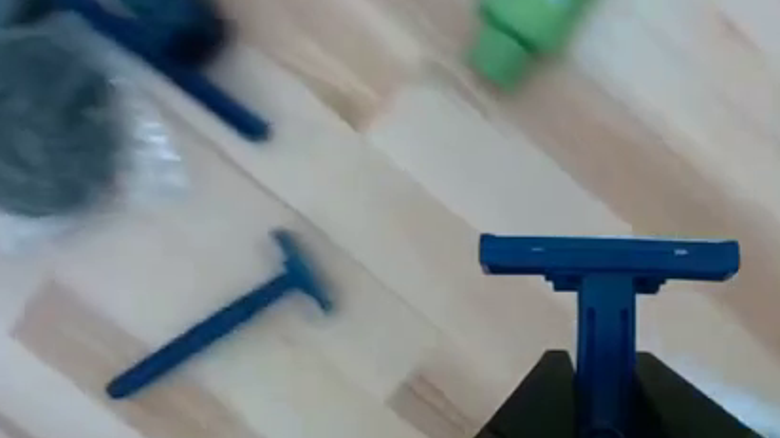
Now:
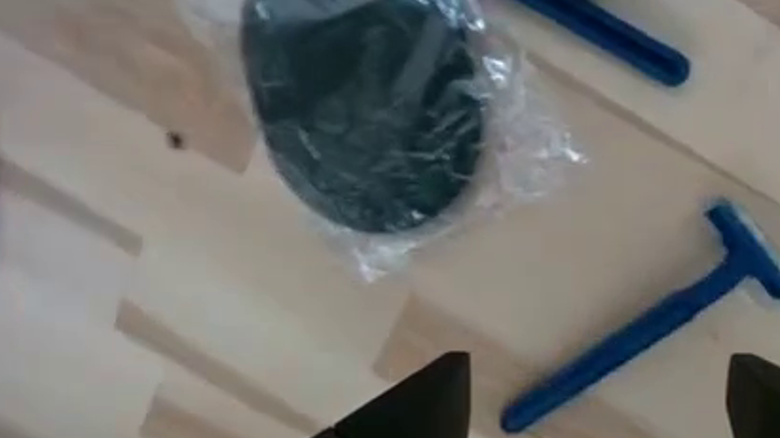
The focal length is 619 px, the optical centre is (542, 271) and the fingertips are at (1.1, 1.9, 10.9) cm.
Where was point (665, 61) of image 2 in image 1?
[248, 124]
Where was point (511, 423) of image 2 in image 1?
[114, 389]
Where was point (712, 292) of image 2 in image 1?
[270, 300]
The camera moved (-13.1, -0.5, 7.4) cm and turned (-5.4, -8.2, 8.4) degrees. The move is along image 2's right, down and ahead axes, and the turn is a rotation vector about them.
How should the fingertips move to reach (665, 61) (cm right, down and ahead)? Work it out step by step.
Match in image 1: (248, 124)
Lens distortion: small
With the camera's turn undone = (248, 124) rotated by (5.4, 8.2, -8.4) degrees = (323, 109)
Parallax in x = 323 - 665 = -342 px
Pixels from centre = 323 - 542 = -219 px
Depth = (focal length * move right - pixels from centre * move ahead) / parallax = (619 * (-13.1) - (-219) * 7.4) / (-342) = (-8108.9 - (-1620.6)) / (-342) = -6488.3 / (-342) = 19.0 cm
Right of the camera = (x - centre x) * depth / focal length = (665 - 542) * 19.0 / 619 = 3.8 cm
Down from the camera = (y - centre y) * depth / focal length = (61 - 271) * 19.0 / 619 = -6.4 cm
Offset = (right, down, depth) - fingertips = (3.8, -6.4, 19.0) - (1.1, 1.9, 10.9) = (2.7, -8.3, 8.1) cm
Between the fingers? no
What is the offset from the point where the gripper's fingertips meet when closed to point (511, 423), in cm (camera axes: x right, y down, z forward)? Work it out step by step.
Match in image 1: (114, 389)
Lens distortion: small
With the camera's turn undone = (114, 389) rotated by (5.4, 8.2, -8.4) degrees = (254, 372)
Parallax in x = 254 - 511 = -257 px
Pixels from centre = 254 - 542 = -288 px
Depth = (focal length * move right - pixels from centre * move ahead) / parallax = (619 * (-13.1) - (-288) * 7.4) / (-257) = (-8108.9 - (-2131.2)) / (-257) = -5977.7 / (-257) = 23.3 cm
Right of the camera = (x - centre x) * depth / focal length = (511 - 542) * 23.3 / 619 = -1.2 cm
Down from the camera = (y - centre y) * depth / focal length = (423 - 271) * 23.3 / 619 = 5.7 cm
Offset = (right, down, depth) - fingertips = (-1.2, 5.7, 23.3) - (1.1, 1.9, 10.9) = (-2.3, 3.8, 12.4) cm
Between the fingers? no
